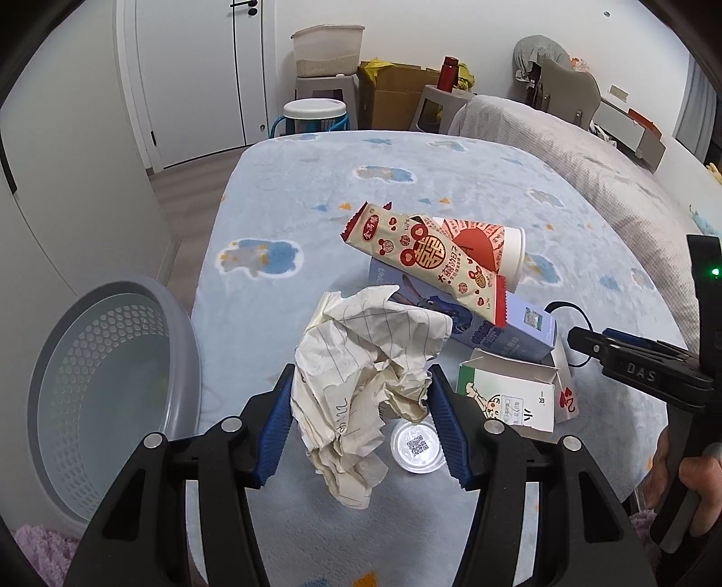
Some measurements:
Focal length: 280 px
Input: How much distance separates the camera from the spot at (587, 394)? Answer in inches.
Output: 7.2
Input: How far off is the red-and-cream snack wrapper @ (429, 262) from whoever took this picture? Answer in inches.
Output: 6.7
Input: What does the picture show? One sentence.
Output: A gripper holds crumpled paper over a light blue cloth-covered table with packaging on it, beside a grey basket in a bedroom.
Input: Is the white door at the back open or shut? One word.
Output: Shut
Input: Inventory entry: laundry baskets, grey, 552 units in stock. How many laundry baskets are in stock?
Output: There are 552 units in stock.
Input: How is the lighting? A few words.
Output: Bright and fairly even.
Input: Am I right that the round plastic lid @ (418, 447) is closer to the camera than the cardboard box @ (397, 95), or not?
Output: yes
